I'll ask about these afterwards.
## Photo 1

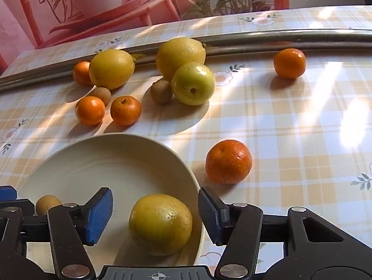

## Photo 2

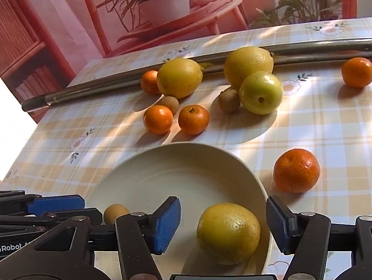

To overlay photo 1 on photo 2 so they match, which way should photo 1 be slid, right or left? right
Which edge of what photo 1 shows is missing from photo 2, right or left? right
